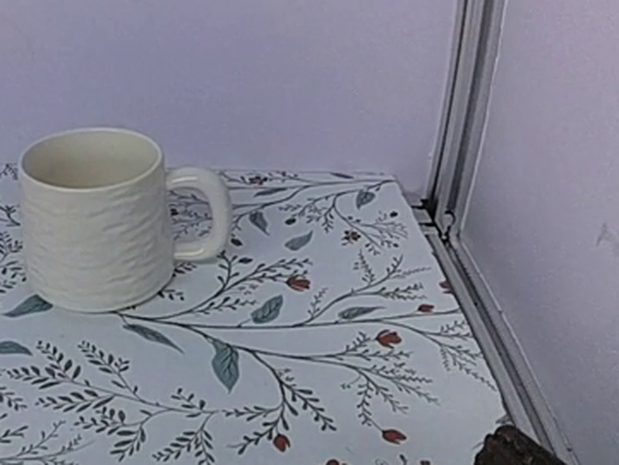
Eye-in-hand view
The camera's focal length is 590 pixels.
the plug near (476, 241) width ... not in view
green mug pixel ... can't see any green mug
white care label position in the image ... not in view
cream mug position in the image ... (96, 220)
flowered tablecloth (x, y) ... (256, 426)
